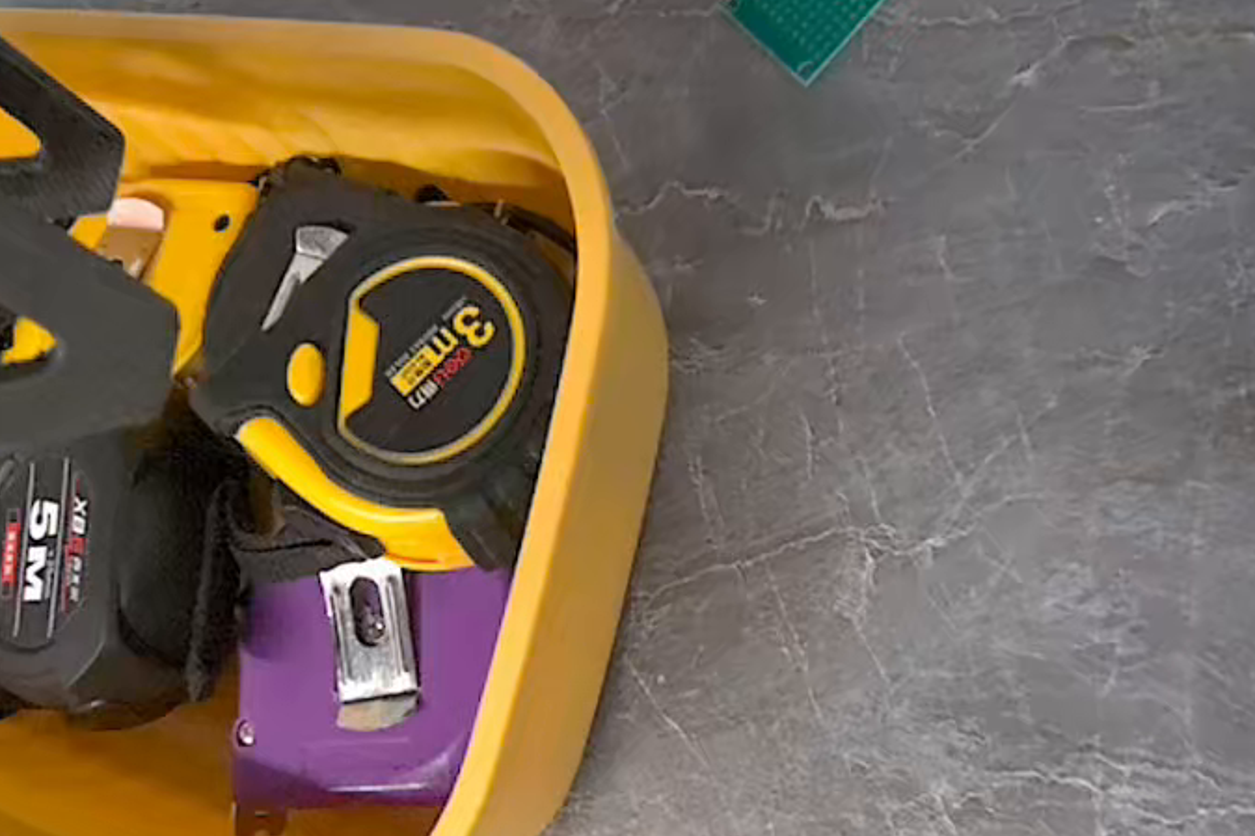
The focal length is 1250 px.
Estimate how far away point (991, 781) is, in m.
0.23
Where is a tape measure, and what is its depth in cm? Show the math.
Location: (386, 308)
Edges: (332, 518), (434, 201)
Apparent size = √((434 - 332)² + (518 - 201)²) = 333 px
Real size ≈ 6.2 cm
Depth = focal length × real size / apparent size = 1250 × 6.2 / 333 = 23.3 cm
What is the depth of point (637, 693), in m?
0.27
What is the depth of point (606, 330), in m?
0.22
